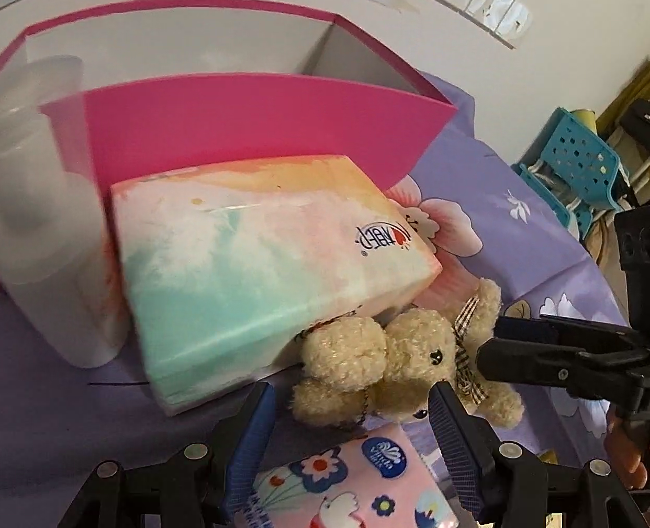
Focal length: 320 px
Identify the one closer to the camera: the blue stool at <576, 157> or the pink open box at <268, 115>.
the pink open box
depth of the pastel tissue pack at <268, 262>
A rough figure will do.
103 mm
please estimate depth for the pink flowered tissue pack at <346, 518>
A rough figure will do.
78 mm
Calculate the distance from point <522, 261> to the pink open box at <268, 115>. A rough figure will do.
263 mm
